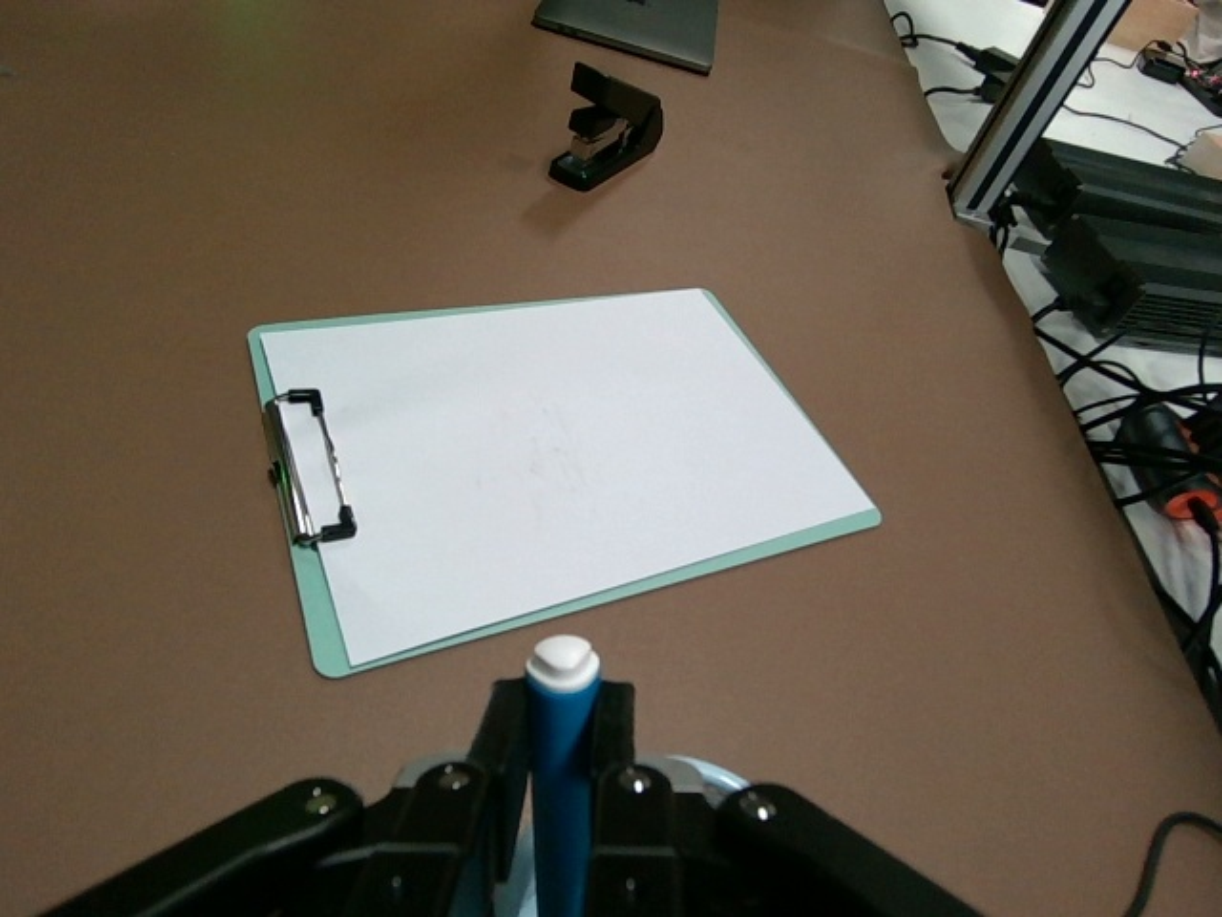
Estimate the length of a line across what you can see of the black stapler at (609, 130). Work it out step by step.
Physical size ≈ 8.1 cm
Edge pixels: (596, 186), (622, 83)
Size in the image = √((622 - 596)² + (186 - 83)²) = 106 px
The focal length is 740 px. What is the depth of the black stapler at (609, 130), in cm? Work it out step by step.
Depth = focal length · physical size / size in the image = 740 · 8.1 / 106 = 56.5 cm
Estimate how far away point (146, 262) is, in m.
0.43
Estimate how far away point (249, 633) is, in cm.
30.0
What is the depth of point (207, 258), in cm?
44.6
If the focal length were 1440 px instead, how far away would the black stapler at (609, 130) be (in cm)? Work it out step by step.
Depth = focal length · physical size / size in the image = 1440 · 8.1 / 106 = 110.0 cm
